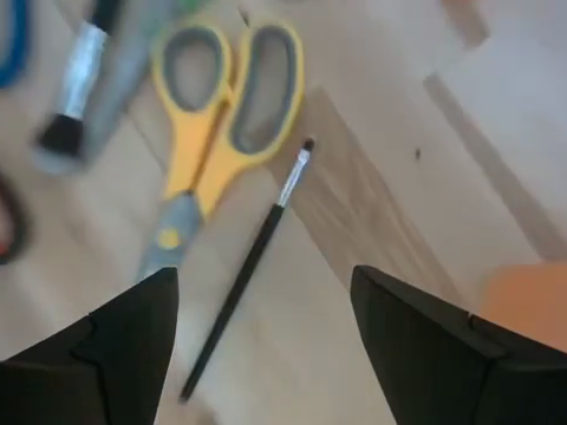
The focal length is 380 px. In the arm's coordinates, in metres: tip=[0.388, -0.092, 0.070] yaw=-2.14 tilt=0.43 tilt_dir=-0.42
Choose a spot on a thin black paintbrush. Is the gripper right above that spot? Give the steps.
Thin black paintbrush: at (246, 270)
Going straight down, the gripper lands at: (269, 266)
Error right in the image ≈ -0.011 m
Error up in the image ≈ -0.002 m
Image right, in the arm's axes = (cos(yaw), sin(yaw)) = (cos(-2.14), sin(-2.14)) = (-0.539, -0.842)
Image up, in the arm's axes = (-sin(yaw), cos(yaw)) = (0.842, -0.539)
Move = error right × image right + error up × image up = -0.011 × (-0.539, -0.842) + (-0.002) × (0.842, -0.539) = (0.004, 0.010) m
New position = tip + move = (0.388, -0.092) + (0.004, 0.010) = (0.392, -0.082) m
Distance to move = √(0.004² + 0.010²) = 0.011 m
Lined up (within 0.02 m)? 0.011 < 0.02, so yes
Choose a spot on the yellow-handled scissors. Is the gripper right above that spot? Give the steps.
Yellow-handled scissors: at (206, 133)
Going straight down, the gripper lands at: (269, 266)
Error right in the image ≈ -0.029 m
Error up in the image ≈ 0.064 m
Image right, in the arm's axes = (cos(yaw), sin(yaw)) = (cos(-2.14), sin(-2.14)) = (-0.539, -0.842)
Image up, in the arm's axes = (-sin(yaw), cos(yaw)) = (0.842, -0.539)
Move = error right × image right + error up × image up = -0.029 × (-0.539, -0.842) + 0.064 × (0.842, -0.539) = (0.070, -0.010) m
New position = tip + move = (0.388, -0.092) + (0.070, -0.010) = (0.458, -0.102) m
Distance to move = √(0.070² + (-0.010)²) = 0.071 m
Lined up (within 0.02 m)? 0.071 ≥ 0.02, so no
